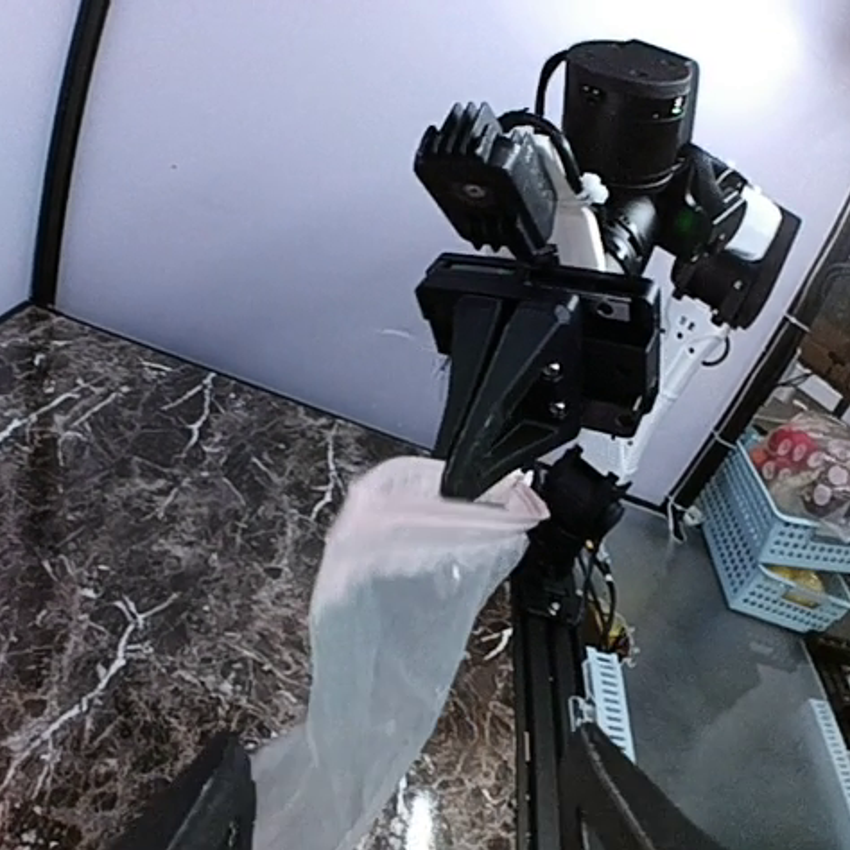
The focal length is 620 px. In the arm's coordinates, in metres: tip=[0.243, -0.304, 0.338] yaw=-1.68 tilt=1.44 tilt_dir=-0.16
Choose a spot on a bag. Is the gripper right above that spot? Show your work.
Bag: pixel (415, 560)
Going straight down, the gripper lands: below the image
Error right in the image ≈ 0.016 m
Error up in the image ≈ 0.091 m
Image right, in the arm's axes = (cos(yaw), sin(yaw)) = (cos(-1.68), sin(-1.68)) = (-0.109, -0.994)
Image up, in the arm's axes = (-sin(yaw), cos(yaw)) = (0.994, -0.109)
Move = error right × image right + error up × image up = 0.016 × (-0.109, -0.994) + 0.091 × (0.994, -0.109) = (0.089, -0.026) m
Goal = tip + move = (0.243, -0.304) + (0.089, -0.026) = (0.332, -0.330) m
Length of the move = √(0.089² + (-0.026)²) = 0.093 m
Lined up (within 0.02 m)? 0.093 ≥ 0.02, so no
